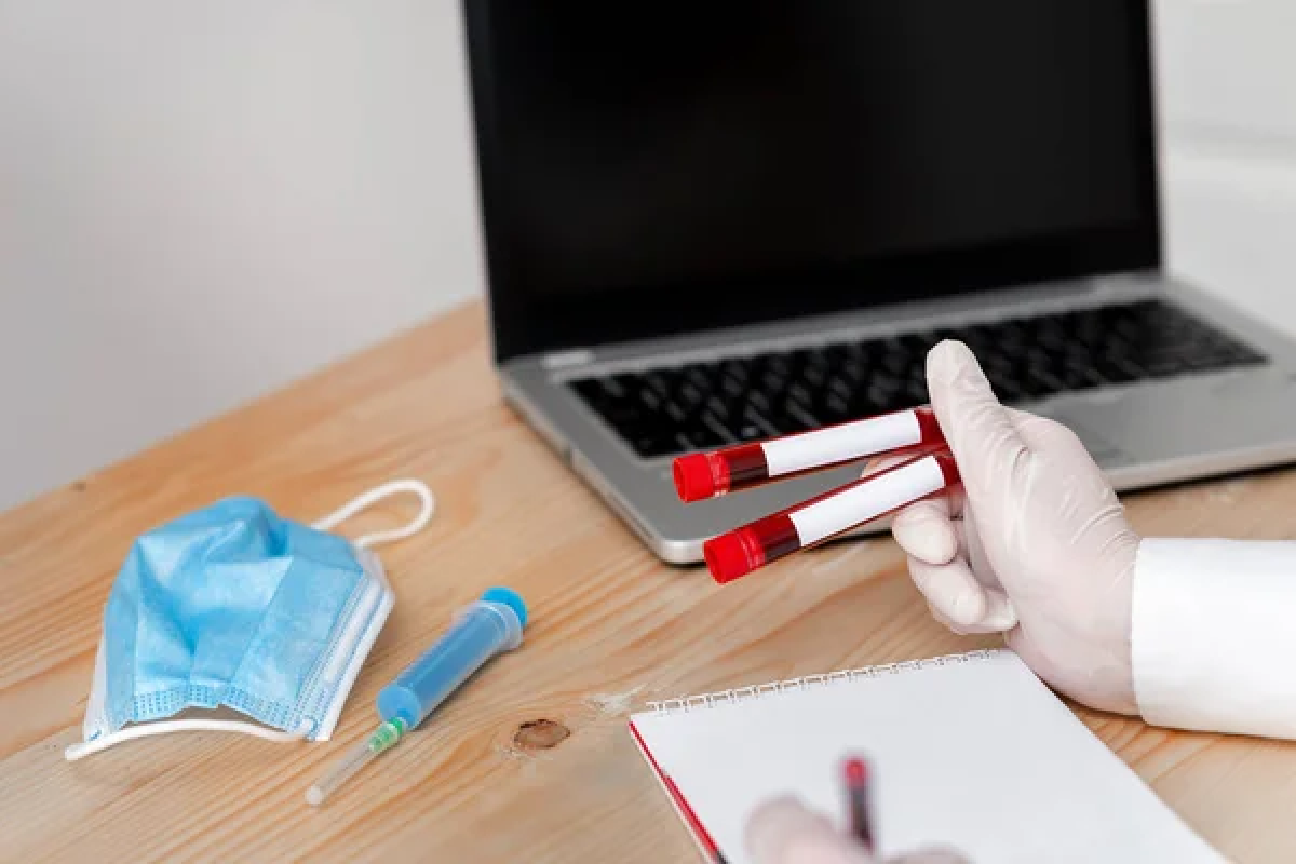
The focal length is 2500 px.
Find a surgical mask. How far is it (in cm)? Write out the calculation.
Location: (243, 623)
Edges: (65, 752), (428, 519)
Size in pixels = sqrt((428 - 65)^2 + (752 - 519)^2) = 431 px
Actual size ≈ 14.5 cm
Depth = focal length * actual size / size in pixels = 2500 * 14.5 / 431 = 84.1 cm
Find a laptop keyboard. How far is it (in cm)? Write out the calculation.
Location: (901, 372)
Edges: (597, 411), (1264, 359)
Size in pixels = sqrt((1264 - 597)^2 + (411 - 359)^2) = 669 px
Actual size ≈ 27.6 cm
Depth = focal length * actual size / size in pixels = 2500 * 27.6 / 669 = 103.1 cm
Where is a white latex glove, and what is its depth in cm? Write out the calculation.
Location: (1027, 541)
Edges: (932, 351), (1109, 709)
Size in pixels = sqrt((1109 - 932)^2 + (709 - 351)^2) = 399 px
Actual size ≈ 12.8 cm
Depth = focal length * actual size / size in pixels = 2500 * 12.8 / 399 = 80.2 cm
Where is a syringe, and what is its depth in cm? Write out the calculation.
Location: (433, 679)
Edges: (307, 802), (519, 597)
Size in pixels = sqrt((519 - 307)^2 + (802 - 597)^2) = 295 px
Actual size ≈ 9.8 cm
Depth = focal length * actual size / size in pixels = 2500 * 9.8 / 295 = 83.1 cm
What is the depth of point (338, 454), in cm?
103.2
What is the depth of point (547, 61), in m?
1.030
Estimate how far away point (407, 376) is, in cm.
112.0
